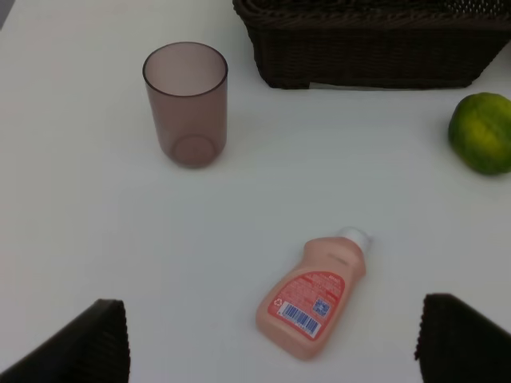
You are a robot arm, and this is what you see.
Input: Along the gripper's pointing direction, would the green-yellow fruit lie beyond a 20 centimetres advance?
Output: yes
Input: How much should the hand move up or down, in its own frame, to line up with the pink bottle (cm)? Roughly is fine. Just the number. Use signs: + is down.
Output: +14
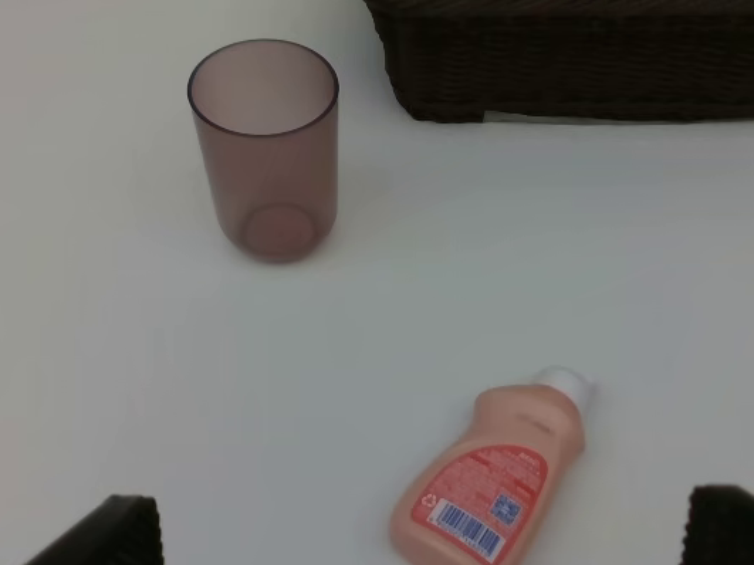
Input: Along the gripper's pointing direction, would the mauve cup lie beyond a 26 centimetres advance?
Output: yes
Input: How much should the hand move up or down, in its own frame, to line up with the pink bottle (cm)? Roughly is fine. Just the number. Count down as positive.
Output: +14
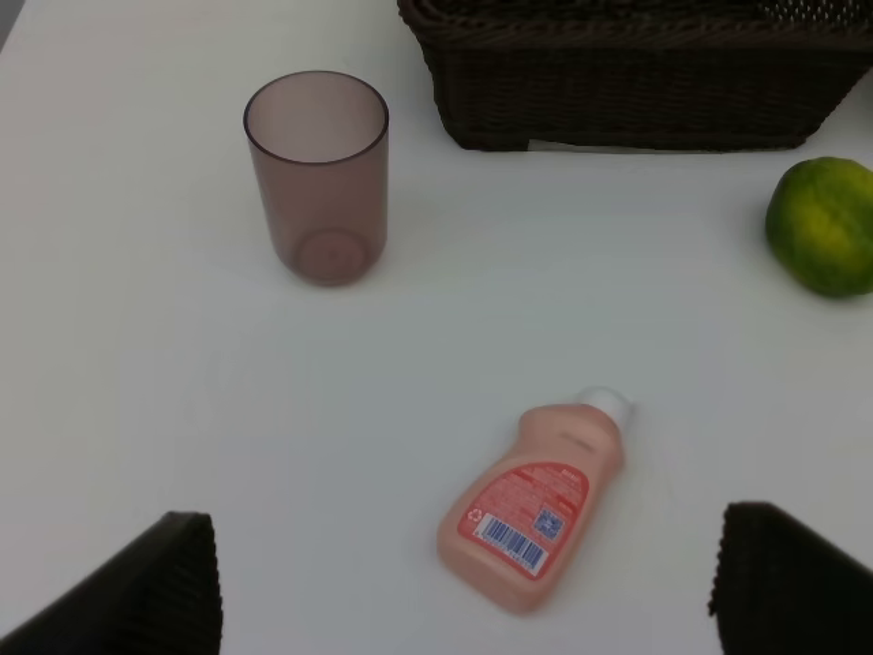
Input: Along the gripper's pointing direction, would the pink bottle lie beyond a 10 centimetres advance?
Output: yes
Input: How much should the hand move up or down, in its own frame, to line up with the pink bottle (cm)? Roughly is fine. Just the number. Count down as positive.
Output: +14
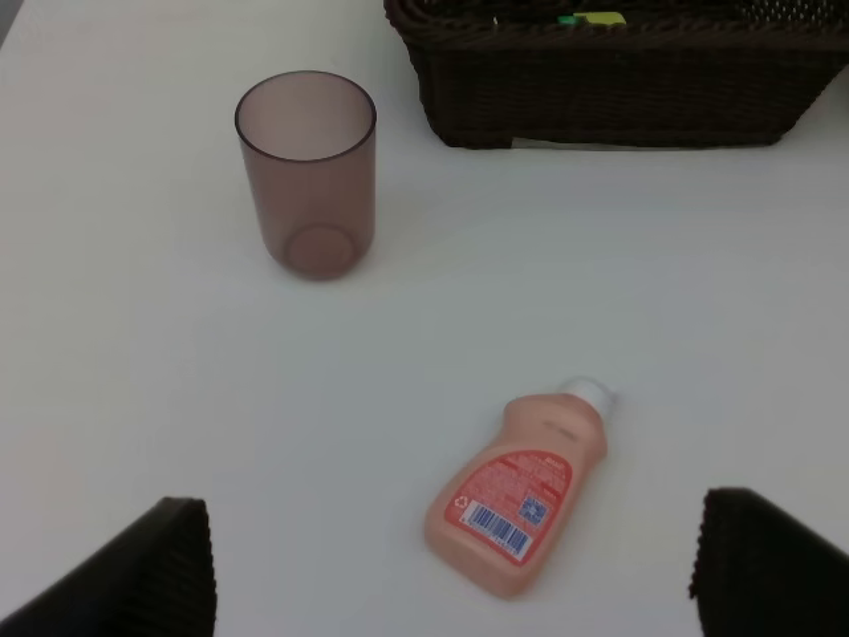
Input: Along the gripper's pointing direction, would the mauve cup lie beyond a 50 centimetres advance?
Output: no
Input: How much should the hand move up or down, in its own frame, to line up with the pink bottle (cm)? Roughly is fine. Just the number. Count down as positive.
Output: +14
